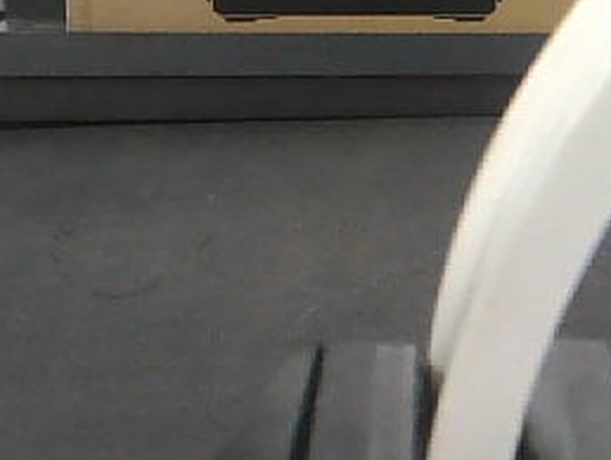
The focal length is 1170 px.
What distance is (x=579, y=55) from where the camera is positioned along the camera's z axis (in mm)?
83

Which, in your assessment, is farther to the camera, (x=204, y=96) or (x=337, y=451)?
(x=204, y=96)

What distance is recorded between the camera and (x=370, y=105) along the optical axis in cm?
97.8

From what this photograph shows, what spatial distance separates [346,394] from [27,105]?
35.78 inches

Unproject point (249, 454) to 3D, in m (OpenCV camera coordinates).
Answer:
(-0.004, 0.017, 0.093)

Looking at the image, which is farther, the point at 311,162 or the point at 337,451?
the point at 311,162

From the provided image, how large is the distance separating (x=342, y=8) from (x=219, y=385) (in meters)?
0.40

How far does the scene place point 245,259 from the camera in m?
0.79

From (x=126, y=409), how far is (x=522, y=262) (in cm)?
58.6

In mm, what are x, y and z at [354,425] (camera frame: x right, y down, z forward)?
(4, 15, 94)

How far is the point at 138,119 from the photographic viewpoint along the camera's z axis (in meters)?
0.98

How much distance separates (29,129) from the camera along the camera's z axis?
98.4cm

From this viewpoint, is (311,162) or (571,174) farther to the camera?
(311,162)

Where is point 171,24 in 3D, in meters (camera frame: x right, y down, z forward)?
(-0.109, -0.167, 0.959)

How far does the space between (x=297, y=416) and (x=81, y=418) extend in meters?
0.57

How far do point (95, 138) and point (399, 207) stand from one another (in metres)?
0.27

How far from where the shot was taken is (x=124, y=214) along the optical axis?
846 millimetres

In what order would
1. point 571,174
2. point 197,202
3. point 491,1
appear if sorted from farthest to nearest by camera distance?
point 491,1 > point 197,202 > point 571,174

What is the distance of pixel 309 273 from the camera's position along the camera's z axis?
76.8 centimetres

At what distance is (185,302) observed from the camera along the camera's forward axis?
74.3cm

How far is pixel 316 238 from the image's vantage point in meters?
0.81

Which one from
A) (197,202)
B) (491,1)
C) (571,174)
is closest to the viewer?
(571,174)
